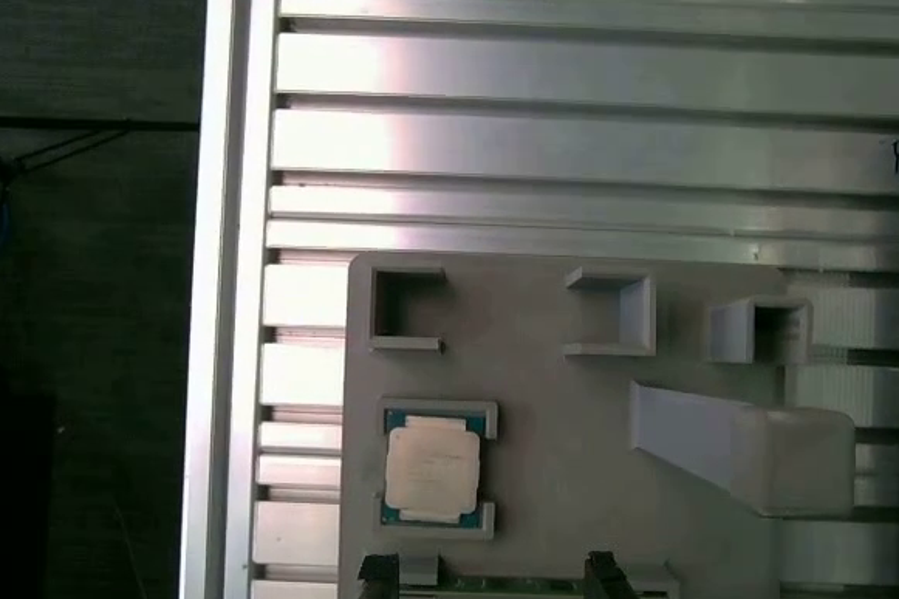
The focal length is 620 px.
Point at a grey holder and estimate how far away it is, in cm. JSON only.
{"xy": [765, 330], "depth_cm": 28.9}
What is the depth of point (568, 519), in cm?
30.1
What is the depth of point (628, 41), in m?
0.314
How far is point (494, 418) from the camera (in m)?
0.290
